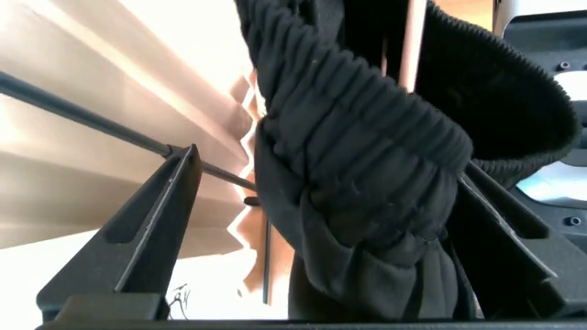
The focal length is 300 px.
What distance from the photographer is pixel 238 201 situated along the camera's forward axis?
1324mm

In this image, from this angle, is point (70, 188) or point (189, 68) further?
point (189, 68)

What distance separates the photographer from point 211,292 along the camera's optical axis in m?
0.750

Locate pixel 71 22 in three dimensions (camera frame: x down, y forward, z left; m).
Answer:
(-0.251, 0.535, 0.398)

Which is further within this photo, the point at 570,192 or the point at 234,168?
the point at 234,168

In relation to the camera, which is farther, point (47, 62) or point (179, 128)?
point (179, 128)

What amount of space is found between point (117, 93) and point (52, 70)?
0.137 meters

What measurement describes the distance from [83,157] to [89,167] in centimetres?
2.6

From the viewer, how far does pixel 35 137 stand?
0.501 meters

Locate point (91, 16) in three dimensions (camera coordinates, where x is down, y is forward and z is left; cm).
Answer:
(-27.6, 56.5, 38.3)

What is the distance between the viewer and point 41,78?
510 millimetres

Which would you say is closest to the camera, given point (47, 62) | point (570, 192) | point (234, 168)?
point (570, 192)

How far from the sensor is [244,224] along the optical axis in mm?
1375

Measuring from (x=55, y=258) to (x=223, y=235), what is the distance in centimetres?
89.2

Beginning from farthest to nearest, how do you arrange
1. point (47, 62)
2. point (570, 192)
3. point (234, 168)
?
point (234, 168) > point (47, 62) > point (570, 192)

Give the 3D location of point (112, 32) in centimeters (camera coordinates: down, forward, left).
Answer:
(-26.7, 61.2, 37.2)

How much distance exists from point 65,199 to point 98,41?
31.7 centimetres

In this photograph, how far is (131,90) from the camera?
69.0 centimetres

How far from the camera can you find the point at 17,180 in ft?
1.591

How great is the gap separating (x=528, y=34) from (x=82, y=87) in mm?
727

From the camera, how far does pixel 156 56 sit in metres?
0.733

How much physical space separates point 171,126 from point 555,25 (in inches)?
32.41

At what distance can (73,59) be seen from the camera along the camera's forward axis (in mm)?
553
